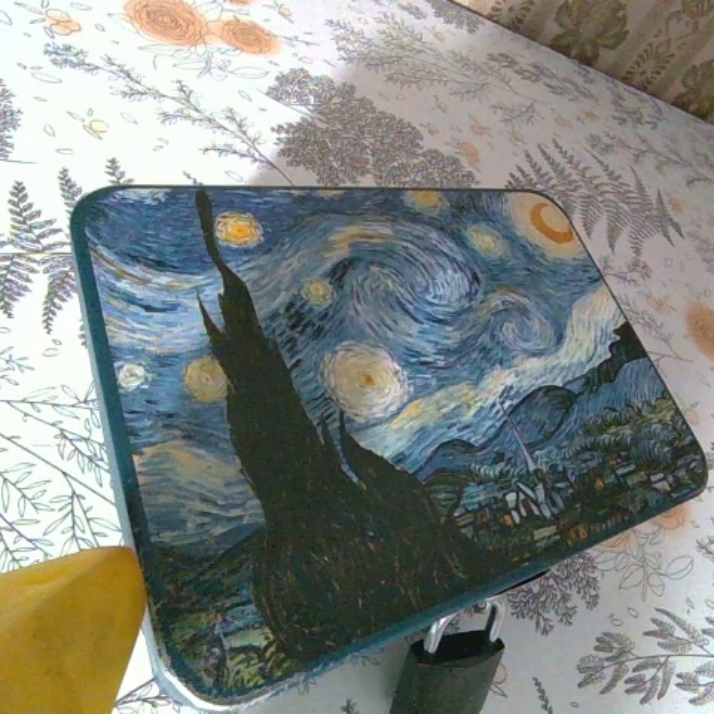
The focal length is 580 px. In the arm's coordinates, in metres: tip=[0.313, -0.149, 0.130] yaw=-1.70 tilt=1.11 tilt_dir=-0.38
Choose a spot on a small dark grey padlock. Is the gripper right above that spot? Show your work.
Small dark grey padlock: at (448, 676)
Going straight down, the gripper lands at: (349, 615)
Error right in the picture: about 0.047 m
Error up in the picture: about -0.006 m
Picture right, in the arm's axes = (cos(yaw), sin(yaw)) = (cos(-1.70), sin(-1.70)) = (-0.129, -0.992)
Picture up, in the arm's axes = (-sin(yaw), cos(yaw)) = (0.992, -0.129)
Move = error right * picture right + error up * picture up = 0.047 * (-0.129, -0.992) + (-0.006) * (0.992, -0.129) = (-0.012, -0.046) m
Goal = tip + move = (0.313, -0.149) + (-0.012, -0.046) = (0.301, -0.195) m
Length of the move = sqrt((-0.012)^2 + (-0.046)^2) = 0.048 m
Lined up (within 0.02 m)? 0.048 >= 0.02, so no
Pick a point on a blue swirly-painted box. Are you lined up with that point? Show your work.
Blue swirly-painted box: at (369, 371)
Going straight down, the gripper lands at: (349, 615)
Error right in the picture: about 0.001 m
Error up in the picture: about 0.061 m
Picture right, in the arm's axes = (cos(yaw), sin(yaw)) = (cos(-1.70), sin(-1.70)) = (-0.129, -0.992)
Picture up, in the arm's axes = (-sin(yaw), cos(yaw)) = (0.992, -0.129)
Move = error right * picture right + error up * picture up = 0.001 * (-0.129, -0.992) + 0.061 * (0.992, -0.129) = (0.060, -0.009) m
Goal = tip + move = (0.313, -0.149) + (0.060, -0.009) = (0.373, -0.158) m
Length of the move = sqrt(0.060^2 + (-0.009)^2) = 0.061 m
Lined up (within 0.02 m)? 0.061 >= 0.02, so no
